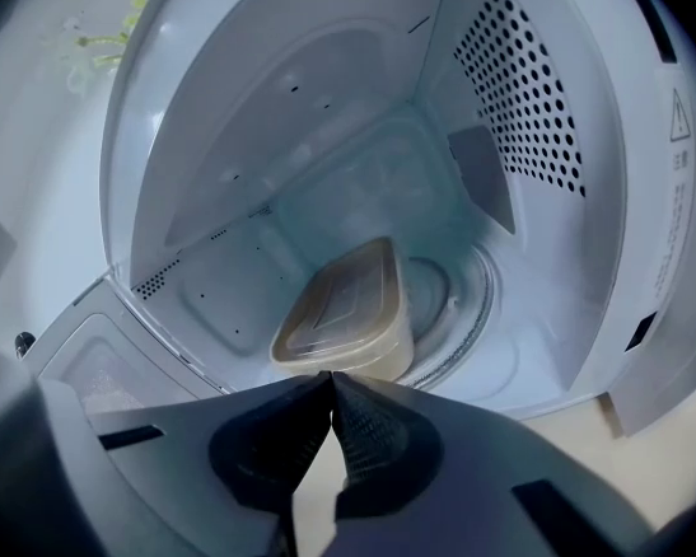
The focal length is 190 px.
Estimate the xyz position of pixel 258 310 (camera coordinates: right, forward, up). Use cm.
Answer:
(-13.2, 26.6, -4.9)

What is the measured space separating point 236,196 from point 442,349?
26.1cm

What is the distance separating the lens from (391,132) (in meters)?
0.212

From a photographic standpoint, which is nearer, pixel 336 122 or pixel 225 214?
pixel 336 122

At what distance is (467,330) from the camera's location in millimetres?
133

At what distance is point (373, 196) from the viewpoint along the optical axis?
26.9 cm

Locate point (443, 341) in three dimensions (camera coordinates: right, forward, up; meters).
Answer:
(0.075, 0.139, -0.049)

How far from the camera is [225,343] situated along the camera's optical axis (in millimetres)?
201

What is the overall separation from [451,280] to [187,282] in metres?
0.287

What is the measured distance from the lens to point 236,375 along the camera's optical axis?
0.621 feet

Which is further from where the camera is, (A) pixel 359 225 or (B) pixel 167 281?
(A) pixel 359 225

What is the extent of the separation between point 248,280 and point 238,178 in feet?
0.500

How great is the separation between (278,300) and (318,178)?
0.676 ft

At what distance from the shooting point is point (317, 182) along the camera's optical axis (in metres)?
0.277

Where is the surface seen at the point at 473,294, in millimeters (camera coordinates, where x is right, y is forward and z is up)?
(109, 152, -14)

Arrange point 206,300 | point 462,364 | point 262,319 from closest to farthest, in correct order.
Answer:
point 462,364 < point 206,300 < point 262,319

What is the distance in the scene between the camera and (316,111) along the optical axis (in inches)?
5.68

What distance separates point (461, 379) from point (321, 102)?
0.805 feet

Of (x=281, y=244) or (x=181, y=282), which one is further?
(x=281, y=244)

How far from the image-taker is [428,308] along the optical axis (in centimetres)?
17.6

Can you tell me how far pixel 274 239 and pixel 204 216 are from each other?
0.161 m

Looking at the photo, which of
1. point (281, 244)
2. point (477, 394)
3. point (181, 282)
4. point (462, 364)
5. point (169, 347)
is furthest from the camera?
point (281, 244)

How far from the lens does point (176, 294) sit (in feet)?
0.536
